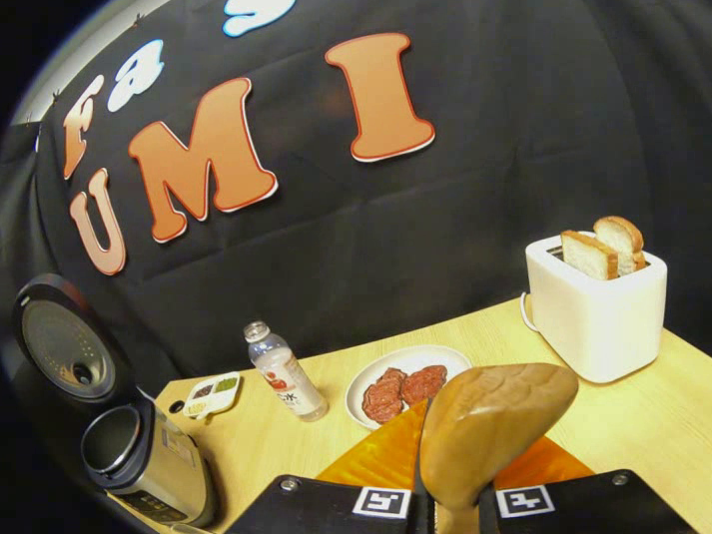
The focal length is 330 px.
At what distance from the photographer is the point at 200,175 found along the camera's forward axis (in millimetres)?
598

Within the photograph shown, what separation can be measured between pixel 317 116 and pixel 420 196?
0.893ft

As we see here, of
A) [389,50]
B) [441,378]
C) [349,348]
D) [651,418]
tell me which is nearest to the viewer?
[651,418]

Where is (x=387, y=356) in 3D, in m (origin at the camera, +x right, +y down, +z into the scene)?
(0.049, 0.175, 0.525)

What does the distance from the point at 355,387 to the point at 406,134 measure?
1.672 feet

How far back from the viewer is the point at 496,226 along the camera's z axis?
57.3cm

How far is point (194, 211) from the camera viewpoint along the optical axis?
24.75 inches

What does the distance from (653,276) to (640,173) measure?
50.7cm

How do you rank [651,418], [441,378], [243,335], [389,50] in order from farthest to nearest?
[243,335]
[389,50]
[441,378]
[651,418]

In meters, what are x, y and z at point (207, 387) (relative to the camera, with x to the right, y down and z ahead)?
(-0.386, 0.320, 0.665)

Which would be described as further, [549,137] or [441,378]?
[549,137]

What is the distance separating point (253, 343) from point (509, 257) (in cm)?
51.2

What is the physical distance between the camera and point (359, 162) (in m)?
0.569

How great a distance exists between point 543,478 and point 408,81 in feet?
2.112

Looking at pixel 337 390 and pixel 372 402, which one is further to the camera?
pixel 337 390

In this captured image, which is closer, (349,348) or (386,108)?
(386,108)

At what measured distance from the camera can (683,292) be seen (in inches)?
16.39

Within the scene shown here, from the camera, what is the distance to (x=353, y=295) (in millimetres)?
665

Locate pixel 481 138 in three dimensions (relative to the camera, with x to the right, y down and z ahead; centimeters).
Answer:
(22.3, -27.9, 51.8)

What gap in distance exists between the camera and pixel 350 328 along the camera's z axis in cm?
69.5

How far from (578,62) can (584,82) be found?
5.8cm

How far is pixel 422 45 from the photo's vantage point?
1.539 ft

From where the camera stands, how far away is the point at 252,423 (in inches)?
19.86
